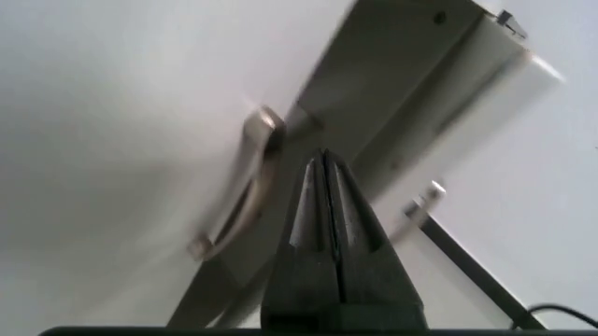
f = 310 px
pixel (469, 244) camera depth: 0.93 m.
